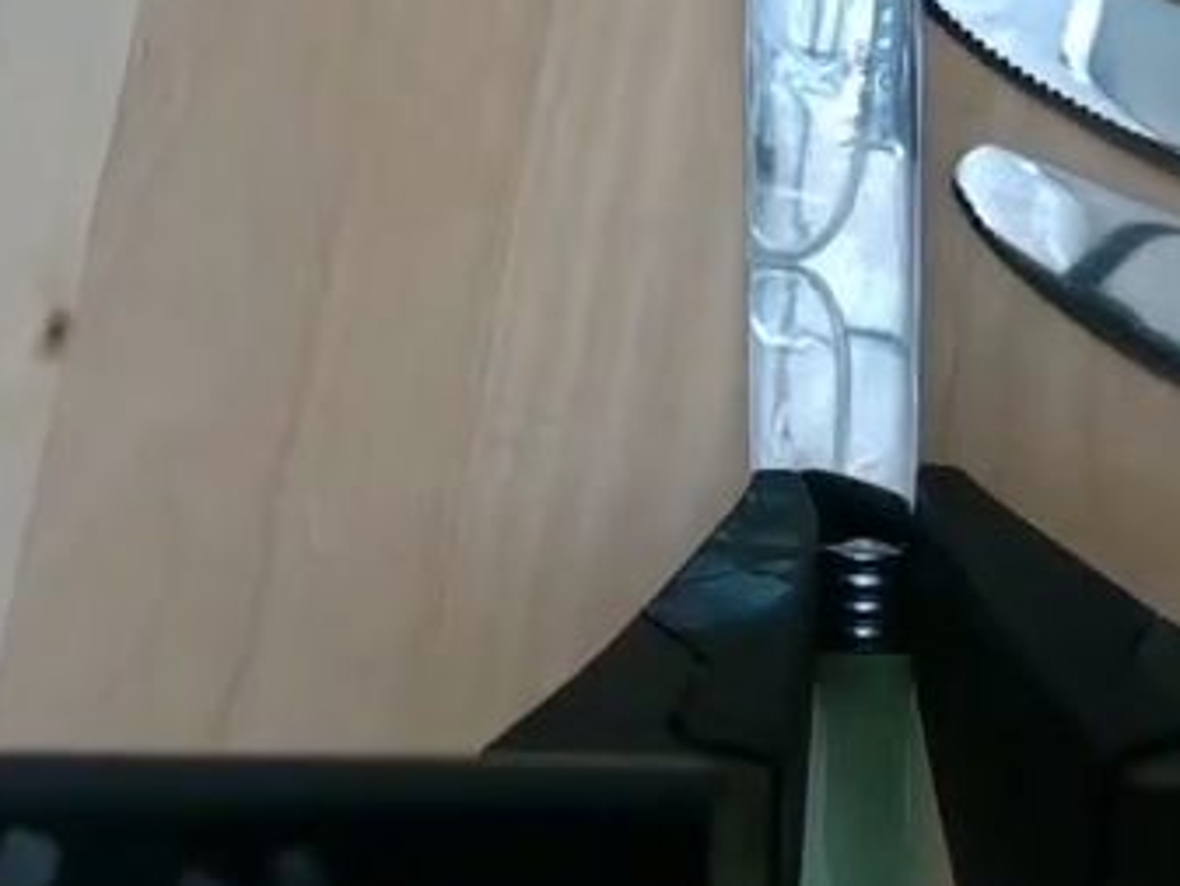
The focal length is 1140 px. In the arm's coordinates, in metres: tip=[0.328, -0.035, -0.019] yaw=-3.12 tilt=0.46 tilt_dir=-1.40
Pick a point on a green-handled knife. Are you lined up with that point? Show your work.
Green-handled knife: pixel (831, 120)
Spot straight below the gripper: (855, 540)
Offset right in the image: about -0.002 m
Offset up in the image: about 0.036 m
Image right, in the arm's axes = (cos(yaw), sin(yaw)) = (cos(-3.12), sin(-3.12)) = (-1.000, -0.022)
Image up, in the arm's axes = (-sin(yaw), cos(yaw)) = (0.022, -1.000)
Move = offset right * image right + offset up * image up = -0.002 * (-1.000, -0.022) + 0.036 * (0.022, -1.000) = (0.003, -0.036) m
Goal = tip + move = (0.328, -0.035) + (0.003, -0.036) = (0.331, -0.071) m
Distance to move = sqrt(0.003^2 + (-0.036)^2) = 0.036 m
Lined up (within 0.02 m)? 0.036 >= 0.02, so no
